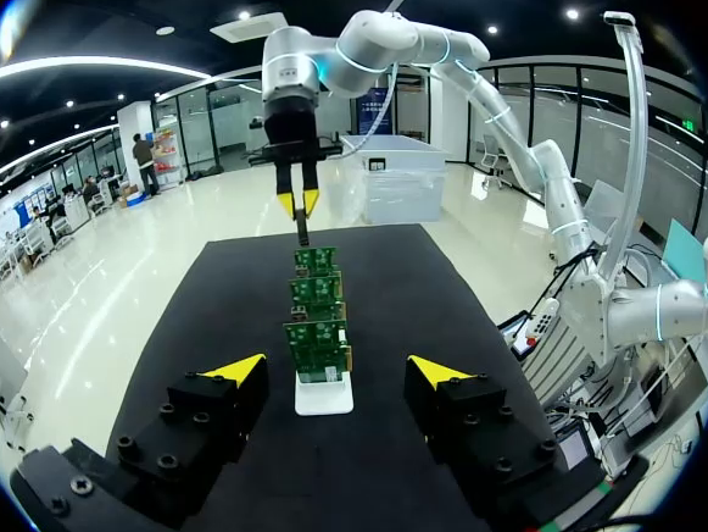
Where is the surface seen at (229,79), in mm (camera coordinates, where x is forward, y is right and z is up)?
(3997, -2654, 4049)

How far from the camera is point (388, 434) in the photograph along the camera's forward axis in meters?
0.279

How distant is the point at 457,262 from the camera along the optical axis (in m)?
2.075

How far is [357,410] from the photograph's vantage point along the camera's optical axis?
1.026ft

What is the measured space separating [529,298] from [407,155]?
5.525 ft

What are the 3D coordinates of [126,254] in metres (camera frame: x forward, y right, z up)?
(2.300, -2.886, 0.142)

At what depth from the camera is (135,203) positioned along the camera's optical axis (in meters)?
3.973

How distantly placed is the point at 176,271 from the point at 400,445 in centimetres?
244.3

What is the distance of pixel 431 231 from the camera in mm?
2567

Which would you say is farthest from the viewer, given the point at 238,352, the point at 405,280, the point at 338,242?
the point at 338,242

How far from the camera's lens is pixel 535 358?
2.031ft

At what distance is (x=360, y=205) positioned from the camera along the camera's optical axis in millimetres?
2650

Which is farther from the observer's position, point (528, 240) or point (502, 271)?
point (528, 240)

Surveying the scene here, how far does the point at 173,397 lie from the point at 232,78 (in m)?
6.266

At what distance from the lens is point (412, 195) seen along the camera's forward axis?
249.6 centimetres

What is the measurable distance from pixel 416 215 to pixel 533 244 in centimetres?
141.0

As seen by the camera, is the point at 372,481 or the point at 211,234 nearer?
the point at 372,481

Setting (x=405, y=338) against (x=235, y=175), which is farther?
(x=235, y=175)

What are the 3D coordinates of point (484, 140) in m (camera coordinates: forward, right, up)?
(4.211, 2.628, 2.477)

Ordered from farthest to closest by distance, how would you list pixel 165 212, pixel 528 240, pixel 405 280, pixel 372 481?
pixel 165 212 > pixel 528 240 > pixel 405 280 > pixel 372 481

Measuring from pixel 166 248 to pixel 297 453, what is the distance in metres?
2.984

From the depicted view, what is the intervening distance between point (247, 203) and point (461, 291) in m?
3.391

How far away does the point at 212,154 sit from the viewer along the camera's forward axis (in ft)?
15.443
